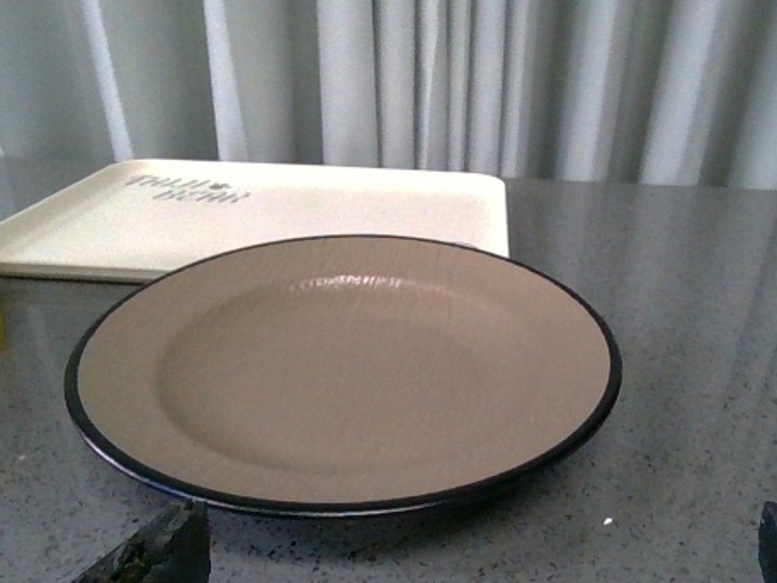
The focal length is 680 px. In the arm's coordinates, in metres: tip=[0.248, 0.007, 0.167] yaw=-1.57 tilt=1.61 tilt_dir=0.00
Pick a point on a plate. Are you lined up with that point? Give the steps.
Plate: at (334, 376)
Where the gripper would land if it went straight down: below the picture
Offset right in the picture ≈ -0.047 m
Offset up in the picture ≈ 0.195 m
Picture right, in the arm's axes = (cos(yaw), sin(yaw)) = (cos(-1.57), sin(-1.57)) = (0.001, -1.000)
Picture up, in the arm's axes = (-sin(yaw), cos(yaw)) = (1.000, 0.001)
Move = offset right · picture right + offset up · picture up = -0.047 · (0.001, -1.000) + 0.195 · (1.000, 0.001) = (0.195, 0.047) m
Goal = tip + move = (0.248, 0.007) + (0.195, 0.047) = (0.443, 0.054) m
Length of the move = √(0.195² + 0.047²) = 0.201 m
Lined up (within 0.02 m)? 0.201 ≥ 0.02, so no
